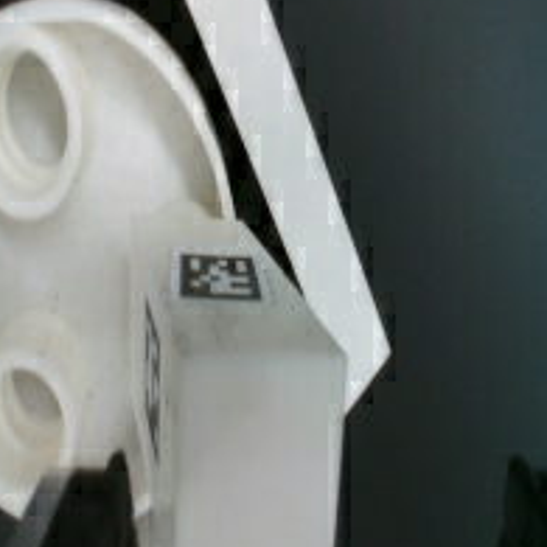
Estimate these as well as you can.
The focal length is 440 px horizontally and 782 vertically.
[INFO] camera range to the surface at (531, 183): 20 centimetres
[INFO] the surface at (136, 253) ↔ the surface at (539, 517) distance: 11 centimetres
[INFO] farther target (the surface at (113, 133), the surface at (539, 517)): the surface at (113, 133)
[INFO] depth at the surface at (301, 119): 15 centimetres
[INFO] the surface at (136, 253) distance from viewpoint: 14 centimetres
